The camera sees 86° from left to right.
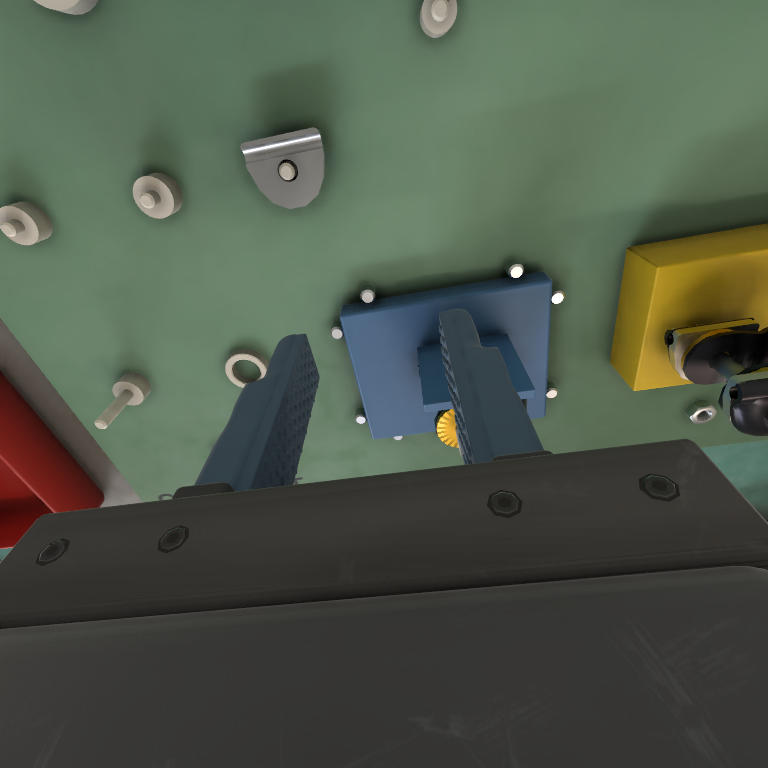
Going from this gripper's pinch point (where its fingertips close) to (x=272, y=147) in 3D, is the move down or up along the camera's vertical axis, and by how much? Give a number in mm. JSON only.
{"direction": "up", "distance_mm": 86}

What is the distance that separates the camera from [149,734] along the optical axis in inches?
1.66

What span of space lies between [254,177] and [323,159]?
0.031m

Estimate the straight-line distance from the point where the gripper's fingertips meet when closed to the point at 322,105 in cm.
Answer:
11.1

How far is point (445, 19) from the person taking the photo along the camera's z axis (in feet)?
0.497

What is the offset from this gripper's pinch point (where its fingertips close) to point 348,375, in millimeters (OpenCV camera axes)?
(-19, 9, 103)

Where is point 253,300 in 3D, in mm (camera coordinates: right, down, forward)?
(-72, -46, 227)

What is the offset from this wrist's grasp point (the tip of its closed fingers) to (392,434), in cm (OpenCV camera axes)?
(0.8, 4.6, 11.2)

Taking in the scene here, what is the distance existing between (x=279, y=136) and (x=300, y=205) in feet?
0.090

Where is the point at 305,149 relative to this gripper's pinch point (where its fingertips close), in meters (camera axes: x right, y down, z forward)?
(-0.030, -0.085, 0.022)

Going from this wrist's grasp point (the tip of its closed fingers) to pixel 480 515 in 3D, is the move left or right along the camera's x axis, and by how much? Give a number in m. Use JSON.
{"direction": "right", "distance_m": 0.016}

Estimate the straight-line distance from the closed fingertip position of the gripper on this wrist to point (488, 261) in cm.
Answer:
9.8

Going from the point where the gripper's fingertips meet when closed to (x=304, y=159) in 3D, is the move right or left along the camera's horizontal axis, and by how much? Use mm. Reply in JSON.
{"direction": "left", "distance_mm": 31}

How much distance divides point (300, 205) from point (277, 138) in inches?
1.06

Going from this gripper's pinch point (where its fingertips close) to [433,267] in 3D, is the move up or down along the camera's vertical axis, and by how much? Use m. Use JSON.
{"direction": "up", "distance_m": 0.047}

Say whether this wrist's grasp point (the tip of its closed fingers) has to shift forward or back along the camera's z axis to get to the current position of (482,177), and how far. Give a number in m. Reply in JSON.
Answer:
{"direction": "forward", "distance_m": 0.040}

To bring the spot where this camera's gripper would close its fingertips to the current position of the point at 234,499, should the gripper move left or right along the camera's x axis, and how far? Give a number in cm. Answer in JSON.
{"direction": "left", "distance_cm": 2.2}

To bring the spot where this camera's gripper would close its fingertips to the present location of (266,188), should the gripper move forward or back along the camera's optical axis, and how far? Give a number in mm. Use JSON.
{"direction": "forward", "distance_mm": 30}

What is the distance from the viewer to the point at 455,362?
11.5cm

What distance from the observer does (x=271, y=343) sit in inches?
9.56
